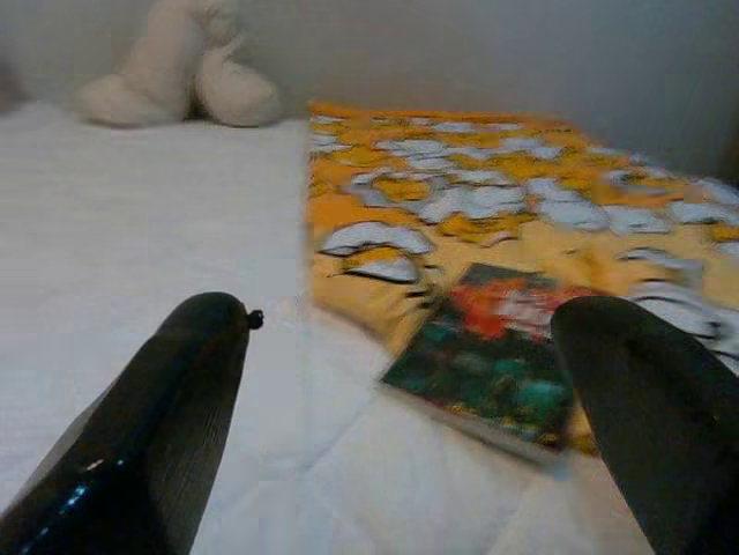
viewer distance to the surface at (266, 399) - 352 millimeters
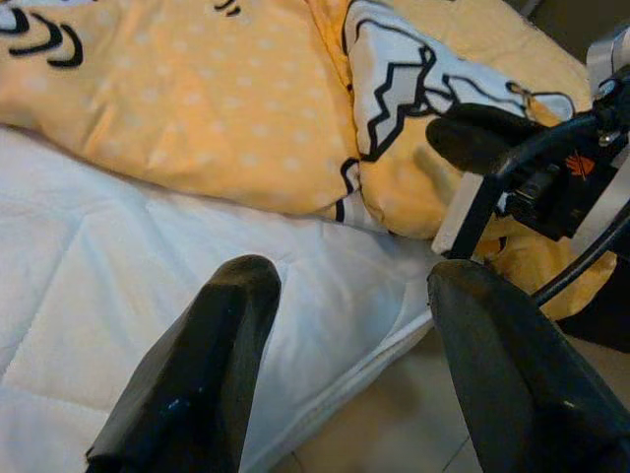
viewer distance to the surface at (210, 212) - 242 millimeters
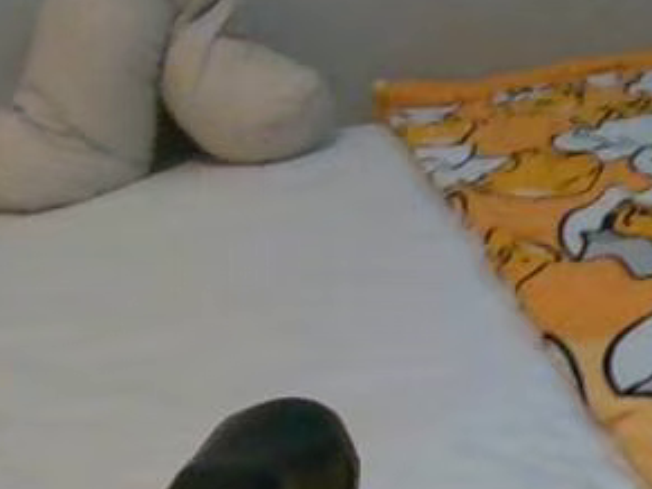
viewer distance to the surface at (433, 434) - 506 millimeters
